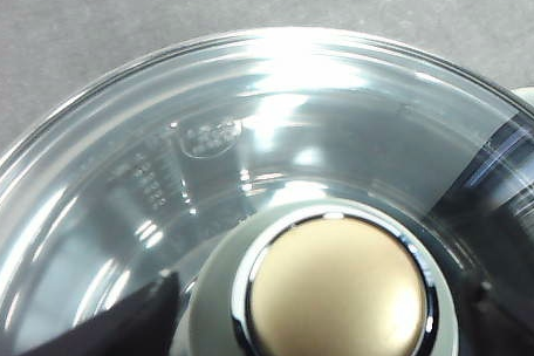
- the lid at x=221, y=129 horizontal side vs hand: left
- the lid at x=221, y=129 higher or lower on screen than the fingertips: higher
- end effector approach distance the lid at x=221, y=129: 98 mm
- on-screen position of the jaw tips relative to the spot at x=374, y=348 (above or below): above
